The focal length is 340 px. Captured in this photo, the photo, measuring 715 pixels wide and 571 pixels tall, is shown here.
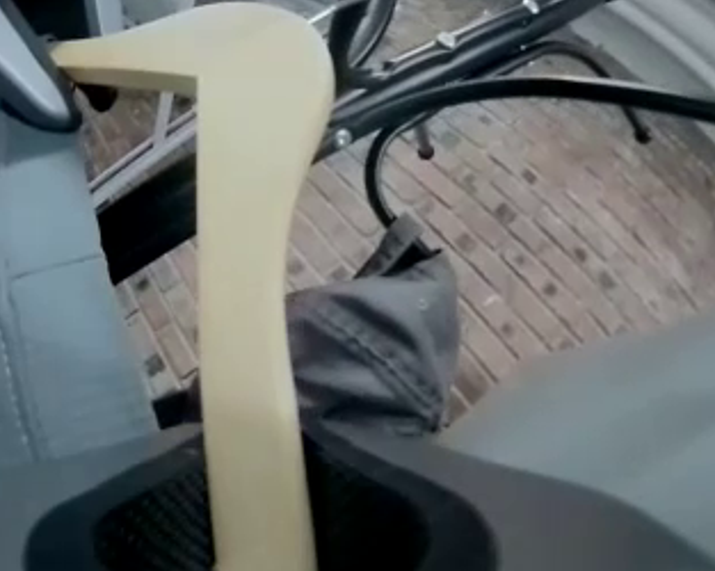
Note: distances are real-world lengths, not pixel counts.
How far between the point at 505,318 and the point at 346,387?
1.833 feet

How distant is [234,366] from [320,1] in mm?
1115

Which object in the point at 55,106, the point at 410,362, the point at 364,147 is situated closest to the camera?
the point at 55,106

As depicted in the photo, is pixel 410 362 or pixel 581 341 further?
pixel 581 341

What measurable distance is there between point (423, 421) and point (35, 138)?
247 mm

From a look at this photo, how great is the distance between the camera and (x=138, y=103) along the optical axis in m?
0.80

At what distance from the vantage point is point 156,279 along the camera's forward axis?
0.68 m

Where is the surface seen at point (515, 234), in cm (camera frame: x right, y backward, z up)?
(33.0, -71.6, 10.0)

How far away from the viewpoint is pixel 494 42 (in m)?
0.22

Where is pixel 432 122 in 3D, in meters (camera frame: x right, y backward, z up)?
(0.196, -0.798, 0.388)

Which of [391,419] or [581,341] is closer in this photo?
[391,419]

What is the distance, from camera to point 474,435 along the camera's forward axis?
44.4cm

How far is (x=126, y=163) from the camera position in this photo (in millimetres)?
620

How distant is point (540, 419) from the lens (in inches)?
13.13

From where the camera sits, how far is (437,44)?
0.20 m

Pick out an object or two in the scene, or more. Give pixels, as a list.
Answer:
- hanger [250, 300]

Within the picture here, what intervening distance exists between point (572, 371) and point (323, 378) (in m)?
0.32

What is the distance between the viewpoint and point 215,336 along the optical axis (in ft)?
0.27
